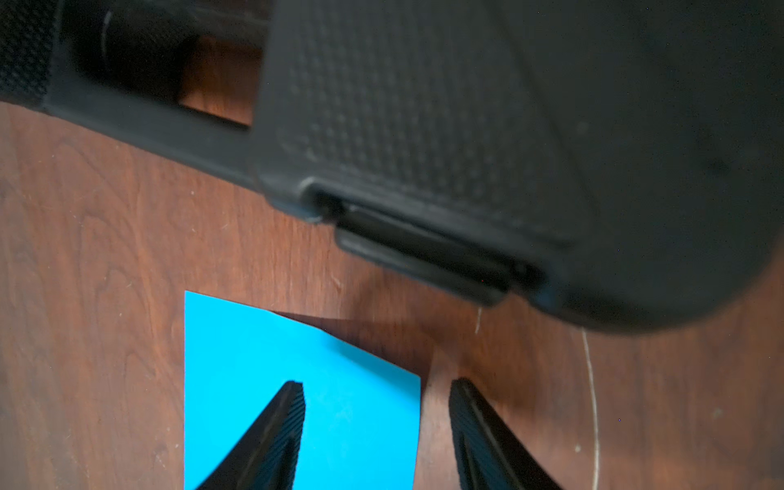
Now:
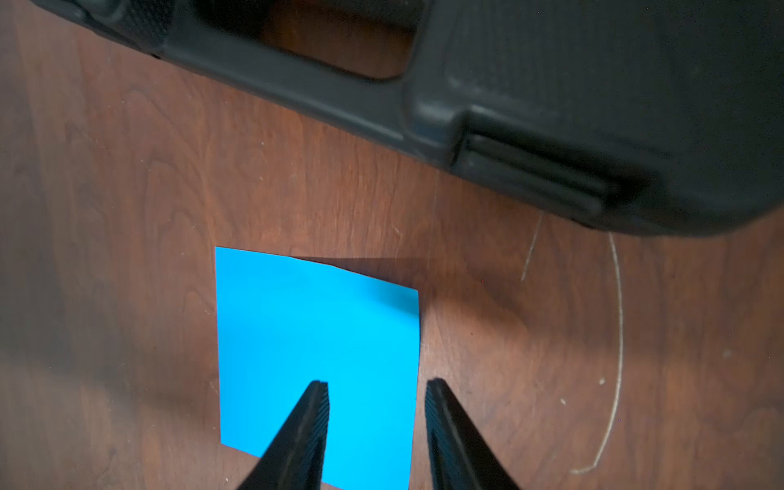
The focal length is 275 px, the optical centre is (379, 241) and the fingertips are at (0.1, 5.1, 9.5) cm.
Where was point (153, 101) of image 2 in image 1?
[83, 153]
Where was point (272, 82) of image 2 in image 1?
[152, 139]
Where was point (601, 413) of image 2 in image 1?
[581, 486]
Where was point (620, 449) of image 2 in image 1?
out of view
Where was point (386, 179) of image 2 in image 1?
[321, 227]
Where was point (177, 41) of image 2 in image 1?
[57, 99]
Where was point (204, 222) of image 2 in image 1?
[140, 279]
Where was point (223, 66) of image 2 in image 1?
[103, 125]
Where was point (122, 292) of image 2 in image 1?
[63, 358]
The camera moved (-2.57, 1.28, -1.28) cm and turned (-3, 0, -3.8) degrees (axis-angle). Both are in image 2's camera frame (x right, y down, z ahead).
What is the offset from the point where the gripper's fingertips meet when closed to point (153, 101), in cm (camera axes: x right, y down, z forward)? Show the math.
Match in image 1: (83, 153)
Lens distortion: small
Without the rotation = (83, 153) rotated by (3, 0, 3.8) degrees = (84, 117)
Parallax in x = 84 − 153 = -69 px
Pixels from centre = 84 − 379 = -295 px
Depth = (focal length × move right − pixels from centre × move ahead) ÷ parallax = (275 × (-2.57) − (-295) × (-1.28)) ÷ (-69) = (-706.75 − 377.6) ÷ (-69) = -1084.35 ÷ (-69) = 15.7 cm
Right of the camera ≈ -12.9 cm
Down from the camera ≈ -7.5 cm
From the fingertips = (right, down, depth) − fingertips = (-12.9, -7.5, 15.7) − (0.1, 5.1, 9.5) = (-13.0, -12.6, 6.2) cm
Between the fingers? no
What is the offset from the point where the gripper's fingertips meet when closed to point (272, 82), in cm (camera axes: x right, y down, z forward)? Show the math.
Match in image 1: (152, 139)
Lens distortion: small
Without the rotation = (152, 139) rotated by (3, 0, 3.8) degrees = (155, 107)
Parallax in x = 155 − 272 = -117 px
Pixels from centre = 155 − 379 = -224 px
Depth = (focal length × move right − pixels from centre × move ahead) ÷ parallax = (275 × (-2.57) − (-224) × (-1.28)) ÷ (-117) = (-706.75 − 286.72) ÷ (-117) = -993.47 ÷ (-117) = 8.5 cm
Right of the camera ≈ -3.3 cm
Down from the camera ≈ -4.6 cm
From the fingertips = (right, down, depth) − fingertips = (-3.3, -4.6, 8.5) − (0.1, 5.1, 9.5) = (-3.4, -9.7, -1.0) cm
Between the fingers? no
